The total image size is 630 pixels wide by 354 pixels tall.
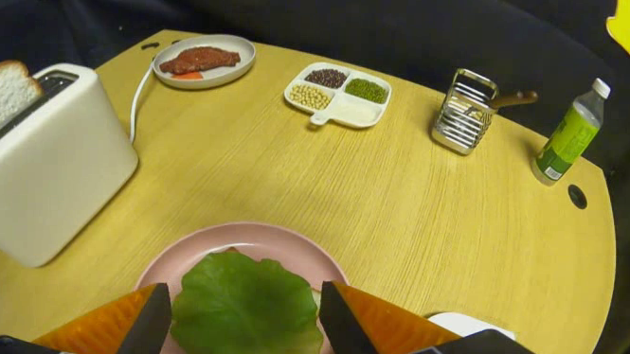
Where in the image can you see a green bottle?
(569, 133)

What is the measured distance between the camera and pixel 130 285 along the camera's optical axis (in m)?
0.260

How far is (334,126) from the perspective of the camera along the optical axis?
0.453m

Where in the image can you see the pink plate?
(259, 239)

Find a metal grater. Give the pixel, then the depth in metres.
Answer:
[464,111], 0.431 metres

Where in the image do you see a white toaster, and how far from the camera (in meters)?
[36,162], 0.196 meters

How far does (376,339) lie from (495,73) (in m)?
0.622

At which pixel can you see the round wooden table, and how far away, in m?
(420, 214), 0.360 m

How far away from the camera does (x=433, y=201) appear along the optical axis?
37.6cm

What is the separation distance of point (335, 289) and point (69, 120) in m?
0.278

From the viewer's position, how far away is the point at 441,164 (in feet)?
1.379

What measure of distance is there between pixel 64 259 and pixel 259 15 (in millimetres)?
652

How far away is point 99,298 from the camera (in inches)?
9.52

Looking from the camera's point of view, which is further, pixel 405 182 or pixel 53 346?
pixel 405 182

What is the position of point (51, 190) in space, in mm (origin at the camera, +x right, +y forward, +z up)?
(-256, 226, -18)

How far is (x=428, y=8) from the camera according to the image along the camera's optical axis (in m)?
0.472

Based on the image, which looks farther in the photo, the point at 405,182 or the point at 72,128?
the point at 405,182

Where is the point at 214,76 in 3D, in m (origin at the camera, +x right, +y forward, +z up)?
(-0.177, 0.517, 0.213)

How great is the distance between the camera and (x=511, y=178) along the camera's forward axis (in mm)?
415

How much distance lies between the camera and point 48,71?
230 millimetres

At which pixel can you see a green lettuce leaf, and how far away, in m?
[247, 317], 0.194 m

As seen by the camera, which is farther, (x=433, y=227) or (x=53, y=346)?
(x=433, y=227)

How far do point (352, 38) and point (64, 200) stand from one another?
0.599 meters
